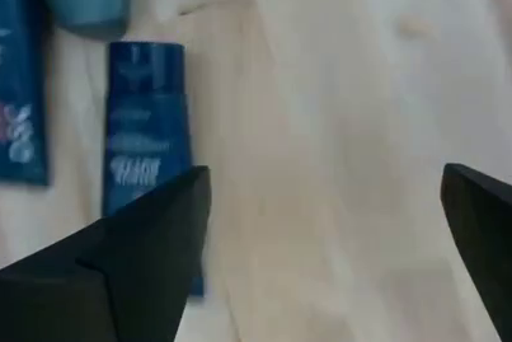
**Question:** Please say distance from gripper finger tip until the dark tubes at pixel <0, 75>. (Unit: cm)
**Answer:** roughly 14.1 cm

